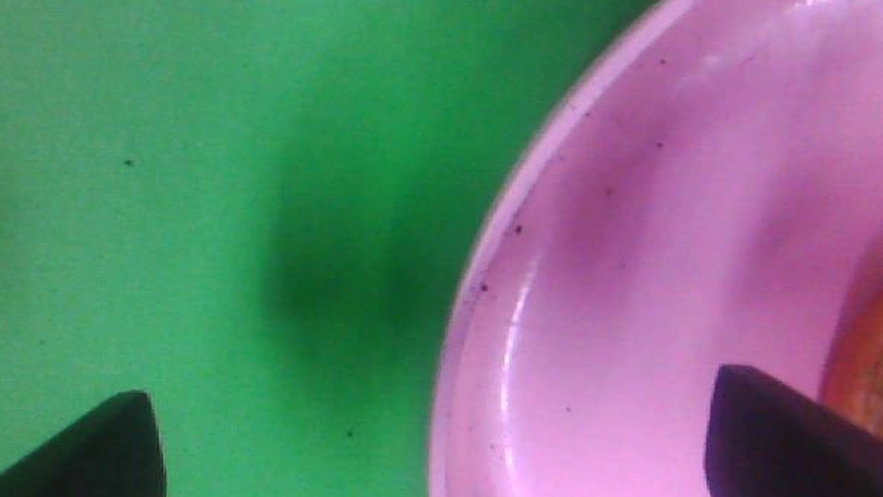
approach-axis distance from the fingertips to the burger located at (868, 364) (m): 0.031
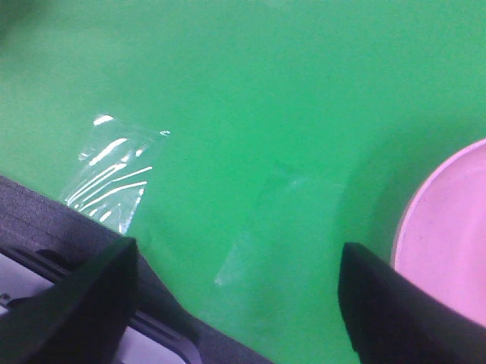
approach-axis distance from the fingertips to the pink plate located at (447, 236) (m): 0.137
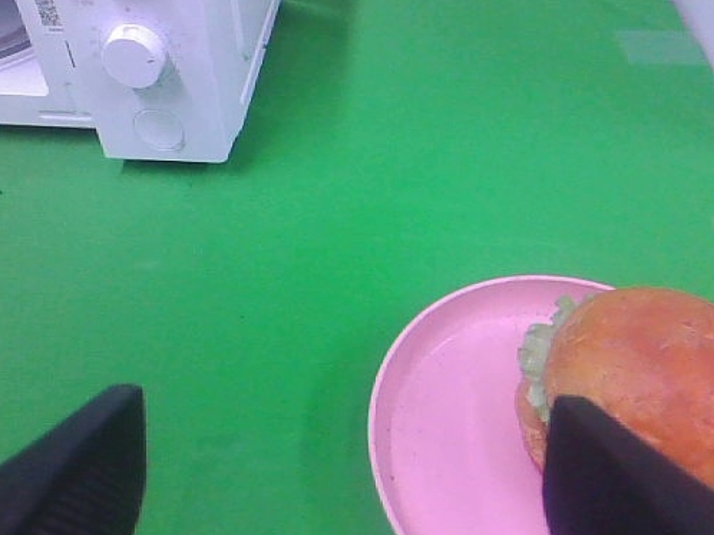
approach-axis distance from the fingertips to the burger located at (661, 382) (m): 0.153
